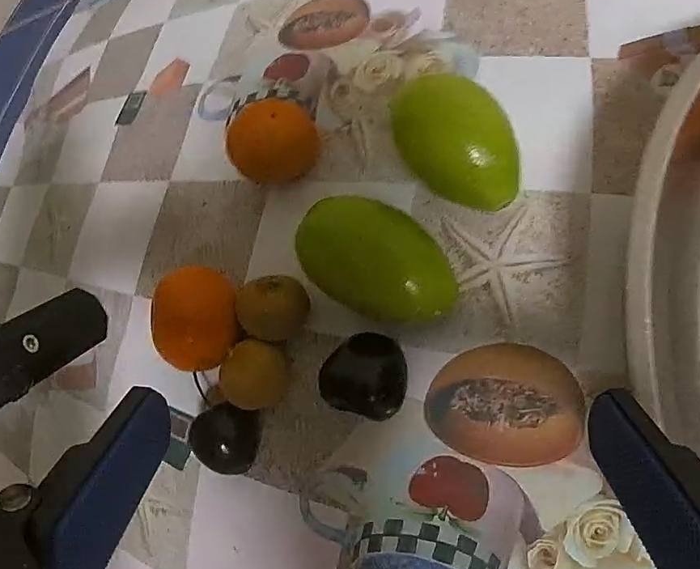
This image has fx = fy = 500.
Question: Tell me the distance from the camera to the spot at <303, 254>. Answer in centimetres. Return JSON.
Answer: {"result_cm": 16.7}

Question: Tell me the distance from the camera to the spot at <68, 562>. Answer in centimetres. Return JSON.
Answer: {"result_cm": 6.1}

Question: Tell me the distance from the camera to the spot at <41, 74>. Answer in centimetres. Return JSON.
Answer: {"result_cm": 36.9}

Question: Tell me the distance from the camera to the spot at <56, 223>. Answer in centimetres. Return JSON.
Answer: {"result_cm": 28.3}

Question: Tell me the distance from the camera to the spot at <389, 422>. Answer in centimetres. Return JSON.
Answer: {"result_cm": 16.6}

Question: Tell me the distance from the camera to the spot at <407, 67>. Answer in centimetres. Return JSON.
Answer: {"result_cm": 20.3}

